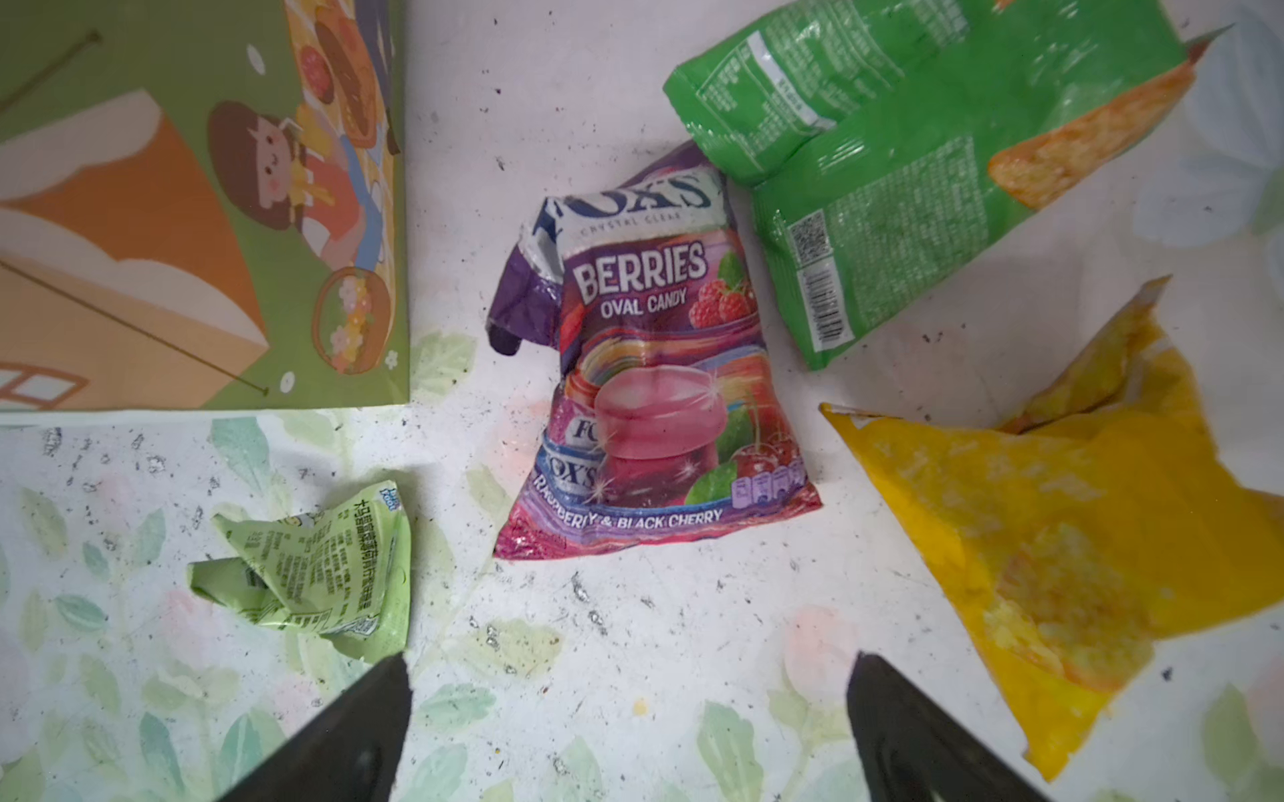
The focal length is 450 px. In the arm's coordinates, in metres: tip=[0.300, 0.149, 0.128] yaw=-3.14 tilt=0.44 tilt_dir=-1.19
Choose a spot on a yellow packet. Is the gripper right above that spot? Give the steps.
Yellow packet: pixel (1094, 541)
Where the gripper would land: (658, 551)
Offset right in the picture: about 0.113 m
Offset up in the picture: about 0.023 m
Picture right, in the arm's axes = (cos(yaw), sin(yaw)) = (cos(-3.14), sin(-3.14)) = (-1.000, -0.002)
Picture up, in the arm's axes = (-sin(yaw), cos(yaw)) = (0.002, -1.000)
Move = offset right * picture right + offset up * picture up = 0.113 * (-1.000, -0.002) + 0.023 * (0.002, -1.000) = (-0.113, -0.023) m
Target = tip + move = (0.300, 0.149) + (-0.113, -0.023) = (0.187, 0.126) m
Distance to move = sqrt((-0.113)^2 + (-0.023)^2) = 0.115 m
Lined up (within 0.02 m)? 0.115 >= 0.02, so no
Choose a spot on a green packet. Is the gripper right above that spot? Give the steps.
Green packet: pixel (318, 575)
Where the gripper would land: (658, 551)
Offset right in the picture: about -0.148 m
Offset up in the picture: about -0.018 m
Picture right, in the arm's axes = (cos(yaw), sin(yaw)) = (cos(-3.14), sin(-3.14)) = (-1.000, -0.002)
Picture up, in the arm's axes = (-sin(yaw), cos(yaw)) = (0.002, -1.000)
Move = offset right * picture right + offset up * picture up = -0.148 * (-1.000, -0.002) + (-0.018) * (0.002, -1.000) = (0.148, 0.018) m
Target = tip + move = (0.300, 0.149) + (0.148, 0.018) = (0.448, 0.167) m
Distance to move = sqrt(0.148^2 + 0.018^2) = 0.149 m
Lined up (within 0.02 m)? 0.149 >= 0.02, so no
